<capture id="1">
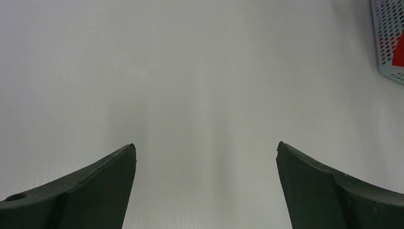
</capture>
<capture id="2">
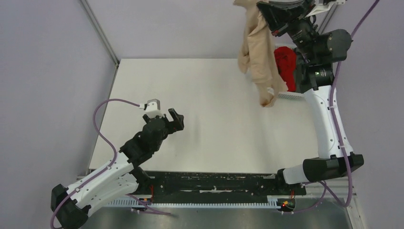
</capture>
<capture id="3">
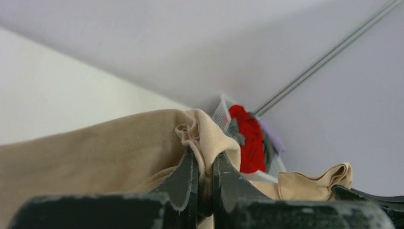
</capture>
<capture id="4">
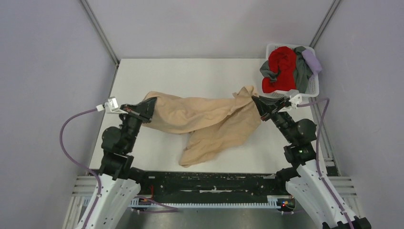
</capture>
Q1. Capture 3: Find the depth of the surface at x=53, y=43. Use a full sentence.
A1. The surface at x=53, y=43 appears at a camera distance of 60.1 cm.

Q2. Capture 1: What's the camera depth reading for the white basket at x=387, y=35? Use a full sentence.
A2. The camera sees the white basket at x=387, y=35 at a depth of 51.0 cm.

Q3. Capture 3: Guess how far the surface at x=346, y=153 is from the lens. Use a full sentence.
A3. From the lens, the surface at x=346, y=153 is about 80.8 cm away.

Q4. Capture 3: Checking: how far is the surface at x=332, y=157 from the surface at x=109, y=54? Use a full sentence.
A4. The distance from the surface at x=332, y=157 to the surface at x=109, y=54 is 78.8 cm.

